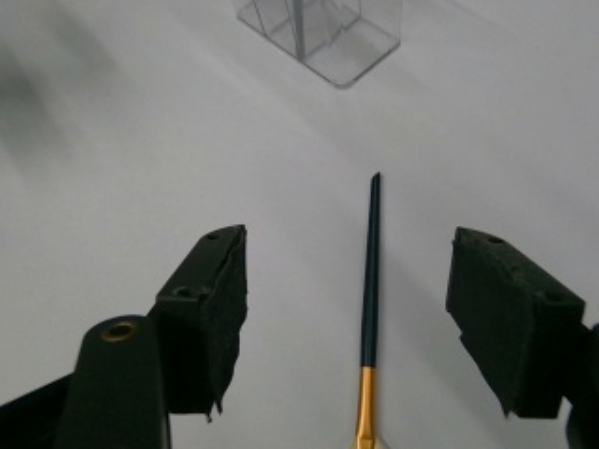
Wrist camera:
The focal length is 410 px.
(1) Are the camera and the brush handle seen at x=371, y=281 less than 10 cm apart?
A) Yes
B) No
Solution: B
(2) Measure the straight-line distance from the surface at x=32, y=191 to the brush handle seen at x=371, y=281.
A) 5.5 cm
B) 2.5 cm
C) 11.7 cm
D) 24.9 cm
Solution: D
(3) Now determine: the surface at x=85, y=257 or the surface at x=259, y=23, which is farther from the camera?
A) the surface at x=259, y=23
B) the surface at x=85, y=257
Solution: A
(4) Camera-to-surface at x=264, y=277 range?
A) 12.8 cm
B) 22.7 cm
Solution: B
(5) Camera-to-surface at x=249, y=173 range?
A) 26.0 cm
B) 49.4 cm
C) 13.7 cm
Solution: A
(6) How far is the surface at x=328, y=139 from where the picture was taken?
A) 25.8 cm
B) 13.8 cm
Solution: A
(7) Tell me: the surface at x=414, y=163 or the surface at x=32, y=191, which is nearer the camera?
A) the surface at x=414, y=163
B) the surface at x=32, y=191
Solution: A
